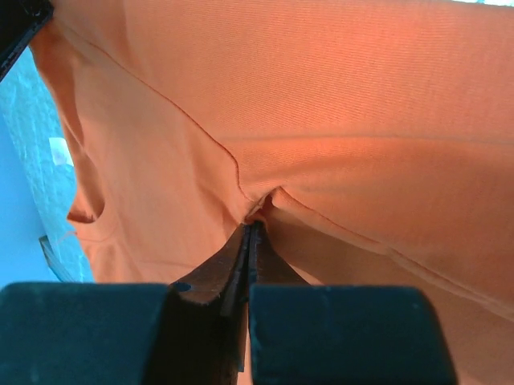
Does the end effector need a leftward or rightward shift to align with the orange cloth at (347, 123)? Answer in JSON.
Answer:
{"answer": "right"}
